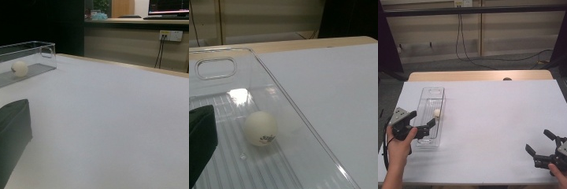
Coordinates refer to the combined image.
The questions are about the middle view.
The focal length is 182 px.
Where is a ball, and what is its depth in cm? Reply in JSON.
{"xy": [260, 128], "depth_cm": 19.8}
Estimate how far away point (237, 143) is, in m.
0.221
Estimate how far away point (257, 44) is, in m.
0.488
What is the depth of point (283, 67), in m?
0.377
